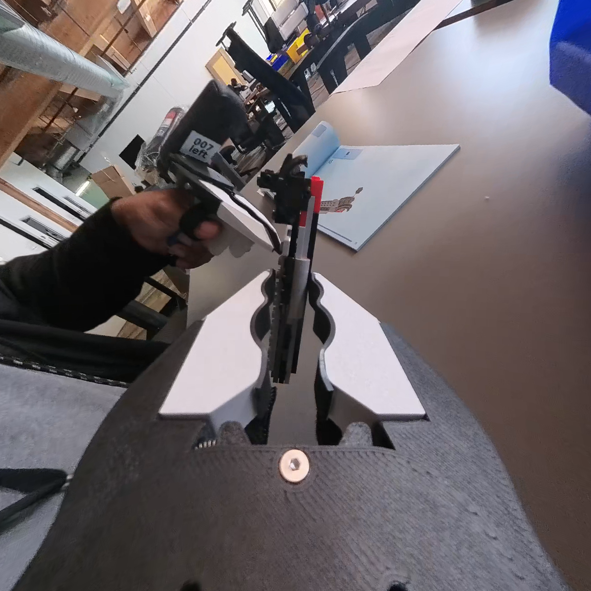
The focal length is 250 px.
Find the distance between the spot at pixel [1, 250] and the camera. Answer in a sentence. I'd say 3453 mm.
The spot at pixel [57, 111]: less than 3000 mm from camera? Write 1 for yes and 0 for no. 0
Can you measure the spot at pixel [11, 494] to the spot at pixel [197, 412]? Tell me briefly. 203 mm or so.
